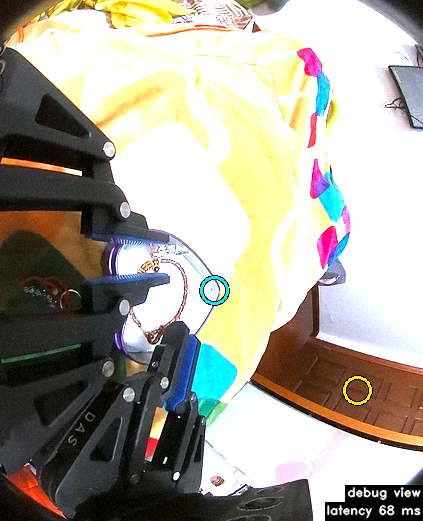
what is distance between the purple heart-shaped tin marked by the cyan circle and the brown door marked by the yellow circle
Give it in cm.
~188.1 cm
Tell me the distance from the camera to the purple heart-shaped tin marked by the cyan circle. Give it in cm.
18.0 cm.
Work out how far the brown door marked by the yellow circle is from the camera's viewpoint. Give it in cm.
109.4 cm from the camera.
